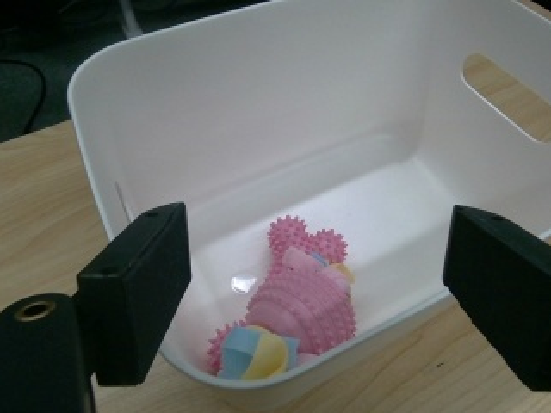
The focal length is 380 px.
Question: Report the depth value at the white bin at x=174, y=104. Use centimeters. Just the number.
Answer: 23.0

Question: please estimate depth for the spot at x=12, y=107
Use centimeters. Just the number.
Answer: 124.6

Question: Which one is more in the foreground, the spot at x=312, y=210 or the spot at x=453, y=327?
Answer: spot at x=453, y=327

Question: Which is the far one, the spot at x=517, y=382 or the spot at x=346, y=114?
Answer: spot at x=346, y=114

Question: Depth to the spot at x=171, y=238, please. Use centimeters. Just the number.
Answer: 8.7

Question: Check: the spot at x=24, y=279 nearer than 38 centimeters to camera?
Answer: yes

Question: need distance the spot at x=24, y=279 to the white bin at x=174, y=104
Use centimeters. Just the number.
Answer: 17.4

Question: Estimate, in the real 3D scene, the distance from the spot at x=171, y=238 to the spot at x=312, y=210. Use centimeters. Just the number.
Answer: 22.5

